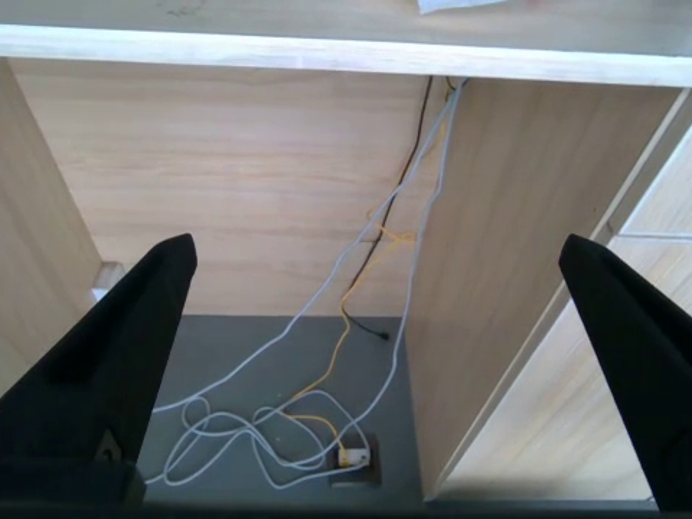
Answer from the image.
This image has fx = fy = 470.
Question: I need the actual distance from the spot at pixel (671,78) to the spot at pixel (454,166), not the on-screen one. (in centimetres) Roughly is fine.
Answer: 56

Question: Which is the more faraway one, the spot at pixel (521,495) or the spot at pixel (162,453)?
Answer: spot at pixel (162,453)

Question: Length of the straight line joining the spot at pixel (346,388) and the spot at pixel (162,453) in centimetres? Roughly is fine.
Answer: 43

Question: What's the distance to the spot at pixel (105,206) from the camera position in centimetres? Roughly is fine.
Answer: 99

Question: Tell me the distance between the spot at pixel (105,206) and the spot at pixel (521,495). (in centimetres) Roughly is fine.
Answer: 99

